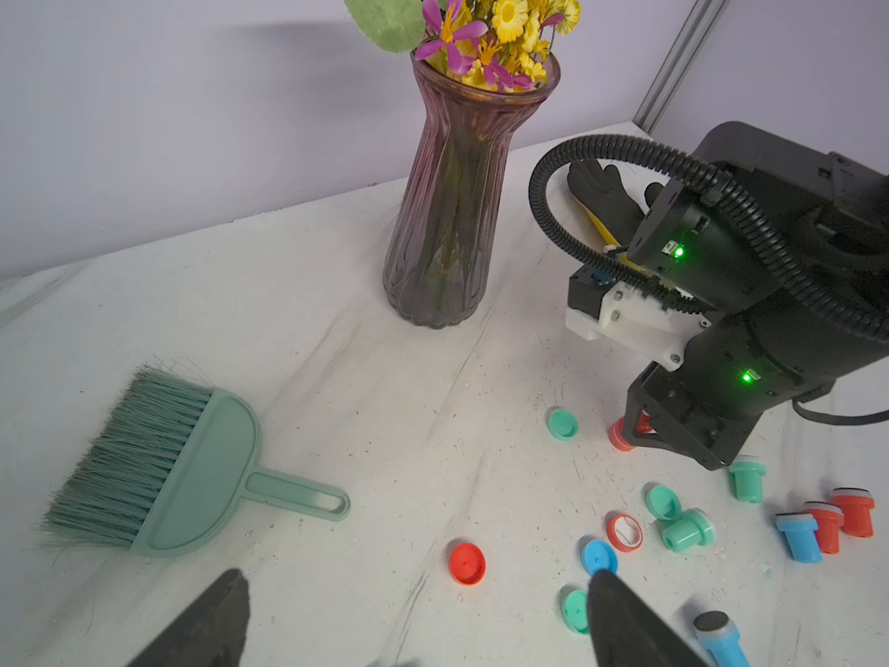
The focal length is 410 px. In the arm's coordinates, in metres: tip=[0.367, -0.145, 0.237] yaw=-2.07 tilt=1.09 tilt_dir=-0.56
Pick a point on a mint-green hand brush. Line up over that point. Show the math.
Mint-green hand brush: at (162, 478)
Spot straight below the gripper: (382, 645)
Gap right in the image ≈ -0.165 m
Gap up in the image ≈ 0.094 m
Image right, in the arm's axes = (cos(yaw), sin(yaw)) = (cos(-2.07), sin(-2.07)) = (-0.479, -0.878)
Image up, in the arm's axes = (-sin(yaw), cos(yaw)) = (0.878, -0.479)
Move = gap right × image right + gap up × image up = -0.165 × (-0.479, -0.878) + 0.094 × (0.878, -0.479) = (0.162, 0.100) m
Target = tip + move = (0.367, -0.145) + (0.162, 0.100) = (0.529, -0.045) m
Length of the move = √(0.162² + 0.100²) = 0.190 m
Already lined up (within 0.02 m)? 0.190 ≥ 0.02, so no
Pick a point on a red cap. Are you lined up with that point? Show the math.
Red cap: at (829, 516)
Spot straight below the gripper: (382, 645)
Gap right in the image ≈ 0.367 m
Gap up in the image ≈ 0.085 m
Image right, in the arm's axes = (cos(yaw), sin(yaw)) = (cos(-2.07), sin(-2.07)) = (-0.479, -0.878)
Image up, in the arm's axes = (-sin(yaw), cos(yaw)) = (0.878, -0.479)
Move = gap right × image right + gap up × image up = 0.367 × (-0.479, -0.878) + 0.085 × (0.878, -0.479) = (-0.101, -0.363) m
Target = tip + move = (0.367, -0.145) + (-0.101, -0.363) = (0.266, -0.508) m
Length of the move = √((-0.101)² + (-0.363)²) = 0.377 m
Lined up (within 0.02 m)? 0.377 ≥ 0.02, so no
